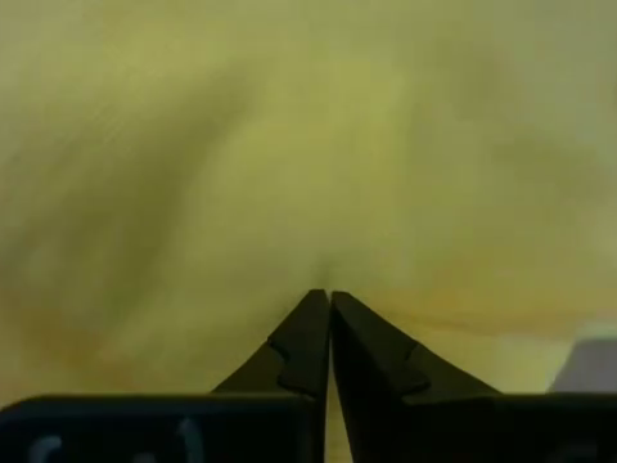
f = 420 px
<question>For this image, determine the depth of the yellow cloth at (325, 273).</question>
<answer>About 0.12 m.</answer>
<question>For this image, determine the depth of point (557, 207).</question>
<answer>About 0.16 m.</answer>
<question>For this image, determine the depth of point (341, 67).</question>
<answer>About 0.12 m.</answer>
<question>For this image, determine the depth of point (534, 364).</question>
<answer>About 0.15 m.</answer>
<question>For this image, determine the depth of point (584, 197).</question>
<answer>About 0.16 m.</answer>
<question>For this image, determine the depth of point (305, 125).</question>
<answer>About 0.12 m.</answer>
